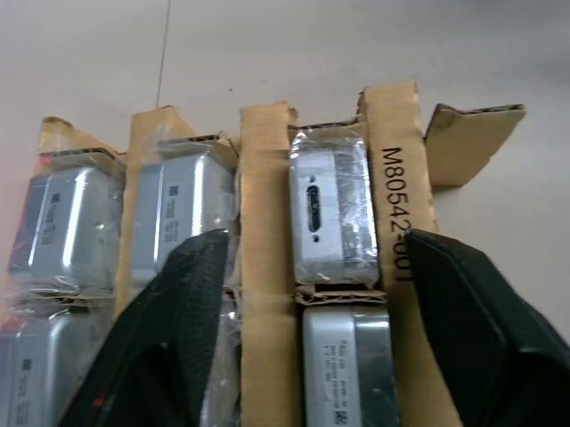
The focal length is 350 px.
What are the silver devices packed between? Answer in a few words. Cardboard dividers
How far does the camera sit from the point at [321, 78] in centimetres? 16 cm.
Is the point at [251, 132] more remote from the camera than the point at [307, 322]? (Y/N) Y.
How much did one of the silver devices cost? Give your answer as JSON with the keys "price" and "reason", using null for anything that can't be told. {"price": null, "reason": "The photo doesn't show what the device cost."}
Please estimate how far the point at [251, 132] lies from the cameras @ [329, 205]. Measure in centimetres. 4 cm.
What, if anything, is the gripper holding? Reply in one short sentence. The gripper isn't visibly holding anything; its black fingers are open.
Which of the point at [197, 164] and the point at [176, 94] is at the greater distance from the camera? The point at [176, 94].
